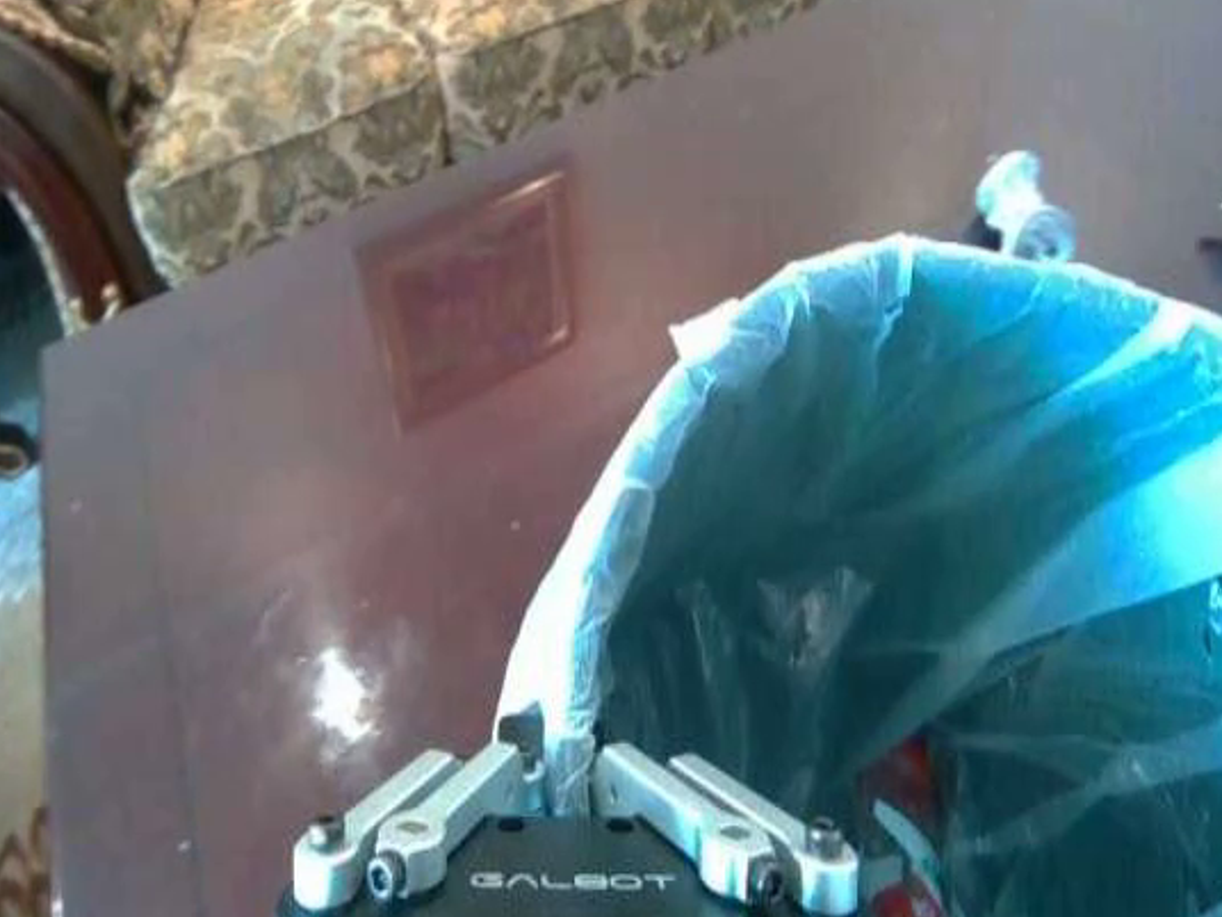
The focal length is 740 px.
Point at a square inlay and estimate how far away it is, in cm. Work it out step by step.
Position in the image: (468, 295)
Edges: (379, 341), (569, 259)
Size in pixels = sqrt((569 - 379)^2 + (341 - 259)^2) = 207 px
True size ≈ 22.0 cm
Depth = focal length * true size / size in pixels = 740 * 22.0 / 207 = 78.6 cm
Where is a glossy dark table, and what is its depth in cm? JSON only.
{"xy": [226, 550], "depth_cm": 64.7}
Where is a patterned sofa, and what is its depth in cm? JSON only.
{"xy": [365, 71], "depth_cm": 121.9}
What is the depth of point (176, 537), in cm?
66.3
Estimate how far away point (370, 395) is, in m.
0.738
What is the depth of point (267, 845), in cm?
49.9
